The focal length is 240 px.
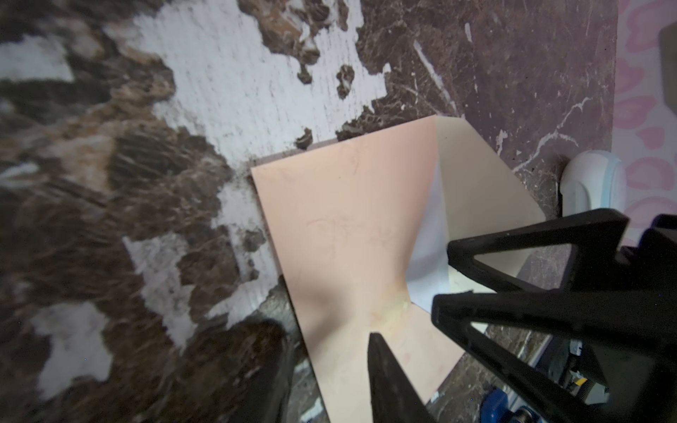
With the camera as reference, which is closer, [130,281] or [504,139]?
[130,281]

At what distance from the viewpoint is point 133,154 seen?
6.8cm

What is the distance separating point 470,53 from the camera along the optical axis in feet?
0.517

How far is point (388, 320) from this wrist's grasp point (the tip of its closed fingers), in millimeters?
46

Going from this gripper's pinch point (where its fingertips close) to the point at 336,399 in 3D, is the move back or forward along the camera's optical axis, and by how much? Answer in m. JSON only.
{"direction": "forward", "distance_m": 0.018}

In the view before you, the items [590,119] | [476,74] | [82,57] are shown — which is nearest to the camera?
[82,57]

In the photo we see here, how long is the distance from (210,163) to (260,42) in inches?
1.76

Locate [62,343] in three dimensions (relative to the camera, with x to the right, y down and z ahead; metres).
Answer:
(-0.070, 0.033, 0.062)

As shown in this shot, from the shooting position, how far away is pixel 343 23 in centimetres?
10.3

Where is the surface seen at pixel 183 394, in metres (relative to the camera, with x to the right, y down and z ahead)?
(-0.048, 0.057, 0.078)

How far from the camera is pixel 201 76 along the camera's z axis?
76 millimetres

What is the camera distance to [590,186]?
0.807 feet

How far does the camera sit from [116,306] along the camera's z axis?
0.068m

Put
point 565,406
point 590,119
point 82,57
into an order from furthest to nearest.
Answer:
1. point 590,119
2. point 565,406
3. point 82,57

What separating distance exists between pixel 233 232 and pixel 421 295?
0.111 m

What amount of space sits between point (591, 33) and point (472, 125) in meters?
0.317

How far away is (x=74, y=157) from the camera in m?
0.061

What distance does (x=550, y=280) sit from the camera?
27.8 cm

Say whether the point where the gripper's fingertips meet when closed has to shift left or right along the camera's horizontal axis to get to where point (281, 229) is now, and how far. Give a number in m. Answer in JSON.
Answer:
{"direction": "left", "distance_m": 0.018}

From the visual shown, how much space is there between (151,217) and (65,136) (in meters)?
0.026

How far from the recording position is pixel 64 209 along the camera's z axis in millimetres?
61

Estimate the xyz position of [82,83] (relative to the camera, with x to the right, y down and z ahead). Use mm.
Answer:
(-64, -31, 61)

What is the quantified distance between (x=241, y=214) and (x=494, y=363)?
0.379ft

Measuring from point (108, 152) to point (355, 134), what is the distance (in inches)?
3.43

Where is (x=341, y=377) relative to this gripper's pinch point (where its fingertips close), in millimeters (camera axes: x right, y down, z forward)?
(7, 23, 19)

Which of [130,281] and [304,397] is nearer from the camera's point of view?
[130,281]

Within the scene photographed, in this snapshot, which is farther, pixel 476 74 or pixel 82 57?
pixel 476 74
